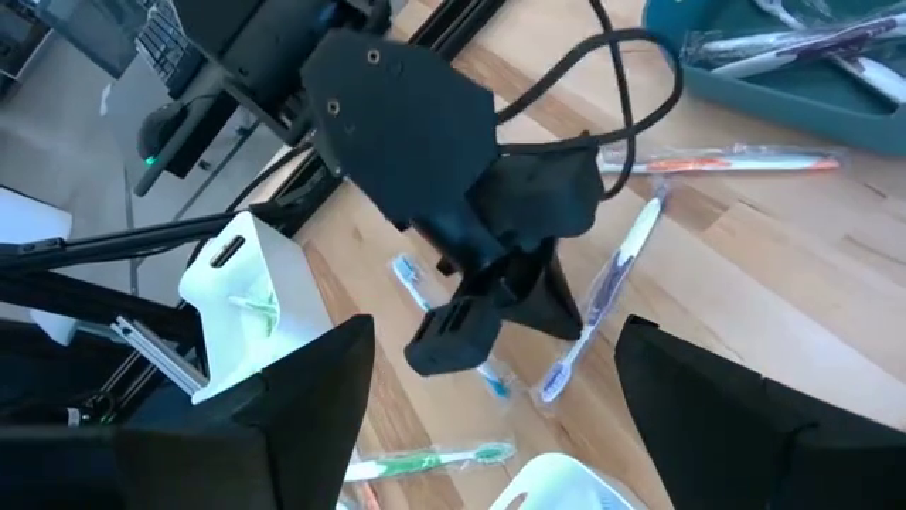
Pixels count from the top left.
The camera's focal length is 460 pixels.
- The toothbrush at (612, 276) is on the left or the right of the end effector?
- It's right for the toothbrush at (612, 276).
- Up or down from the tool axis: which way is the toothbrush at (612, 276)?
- The gripper should go down.
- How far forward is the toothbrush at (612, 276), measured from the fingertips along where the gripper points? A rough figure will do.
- That'd be 0.23 meters.
